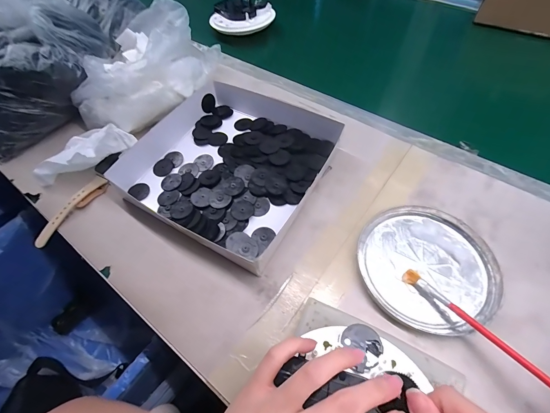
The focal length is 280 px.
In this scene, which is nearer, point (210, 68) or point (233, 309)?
point (233, 309)

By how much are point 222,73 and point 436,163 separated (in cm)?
34.2

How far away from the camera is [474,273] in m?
0.273

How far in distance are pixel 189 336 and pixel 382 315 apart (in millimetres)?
181

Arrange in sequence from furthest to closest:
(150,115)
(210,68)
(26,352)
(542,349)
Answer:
(26,352) → (210,68) → (150,115) → (542,349)

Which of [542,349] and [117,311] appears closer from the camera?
[542,349]

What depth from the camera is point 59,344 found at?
2.155ft

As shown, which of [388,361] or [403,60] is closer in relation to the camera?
[388,361]

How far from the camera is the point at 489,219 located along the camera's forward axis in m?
0.304

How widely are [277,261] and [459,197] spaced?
0.221m

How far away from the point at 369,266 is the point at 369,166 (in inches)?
5.24

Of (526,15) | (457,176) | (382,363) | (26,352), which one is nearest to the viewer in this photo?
(382,363)

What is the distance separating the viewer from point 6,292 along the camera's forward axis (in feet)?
1.767

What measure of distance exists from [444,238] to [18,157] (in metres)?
0.570

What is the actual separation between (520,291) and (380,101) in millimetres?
735

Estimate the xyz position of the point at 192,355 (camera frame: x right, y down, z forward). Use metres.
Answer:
(-0.074, 0.134, 0.241)

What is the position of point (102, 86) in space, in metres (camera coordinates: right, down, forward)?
(-0.233, -0.161, 0.369)

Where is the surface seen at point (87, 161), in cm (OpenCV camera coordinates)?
(-23.5, -5.5, 33.9)

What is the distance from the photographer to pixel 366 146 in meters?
0.370

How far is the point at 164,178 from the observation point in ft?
1.146

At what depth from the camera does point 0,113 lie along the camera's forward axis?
1.183ft

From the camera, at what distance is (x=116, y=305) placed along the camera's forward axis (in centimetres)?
68.2

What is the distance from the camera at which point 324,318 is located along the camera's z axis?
229 millimetres
